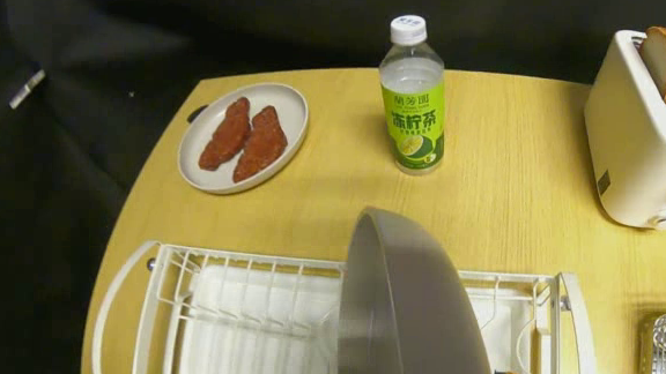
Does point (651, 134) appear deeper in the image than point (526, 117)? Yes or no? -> No
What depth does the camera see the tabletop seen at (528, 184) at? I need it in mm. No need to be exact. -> Roughly 397 millimeters
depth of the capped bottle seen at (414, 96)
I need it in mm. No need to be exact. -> Roughly 337 millimeters
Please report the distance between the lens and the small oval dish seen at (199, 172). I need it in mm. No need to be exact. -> Roughly 540 millimeters
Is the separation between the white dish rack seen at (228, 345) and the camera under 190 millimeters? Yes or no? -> No
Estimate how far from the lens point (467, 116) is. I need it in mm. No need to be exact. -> Roughly 485 millimeters
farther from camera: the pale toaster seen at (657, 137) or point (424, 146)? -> Point (424, 146)
